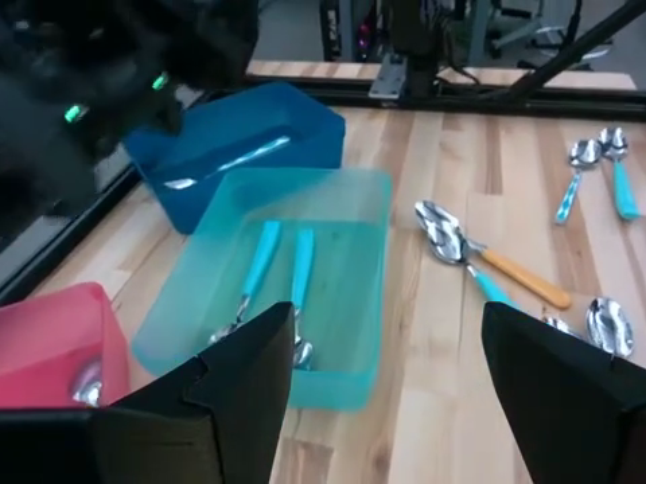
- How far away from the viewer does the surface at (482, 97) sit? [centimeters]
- 68.0 centimeters.
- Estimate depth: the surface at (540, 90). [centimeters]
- 68.3 centimeters.
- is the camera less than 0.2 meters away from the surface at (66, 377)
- No.
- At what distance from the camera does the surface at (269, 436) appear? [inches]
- 3.4 inches.
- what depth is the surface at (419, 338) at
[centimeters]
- 39.1 centimeters.
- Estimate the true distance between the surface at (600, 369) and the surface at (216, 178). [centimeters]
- 47.4 centimeters.
